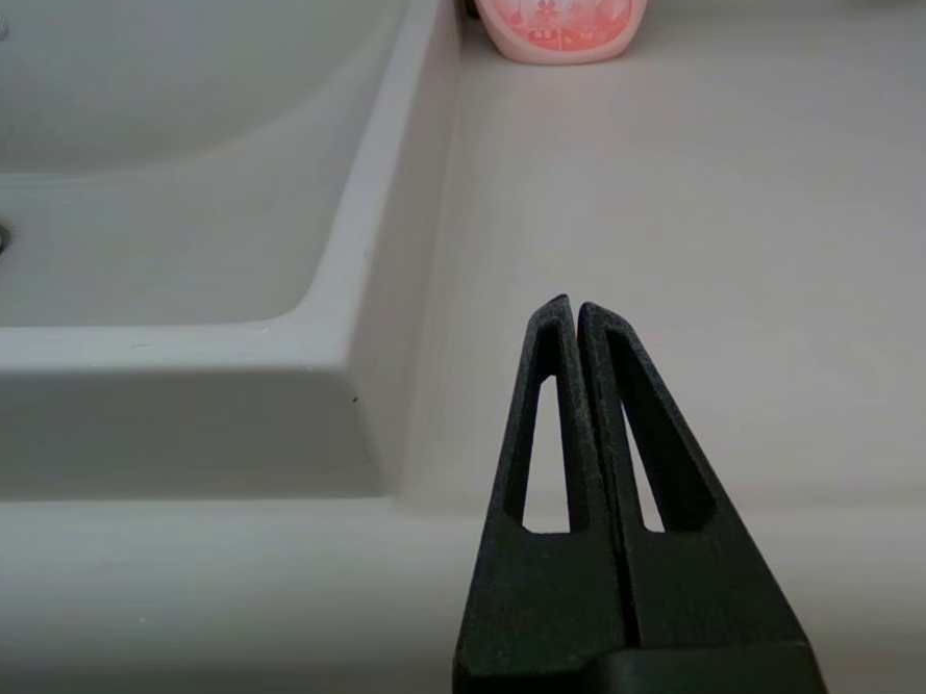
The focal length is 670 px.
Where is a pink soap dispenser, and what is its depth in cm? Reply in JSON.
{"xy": [558, 18], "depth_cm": 38.3}
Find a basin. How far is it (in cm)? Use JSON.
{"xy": [189, 124], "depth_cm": 41.7}
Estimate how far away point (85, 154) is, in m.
0.42
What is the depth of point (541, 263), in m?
0.28
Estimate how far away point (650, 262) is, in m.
0.28
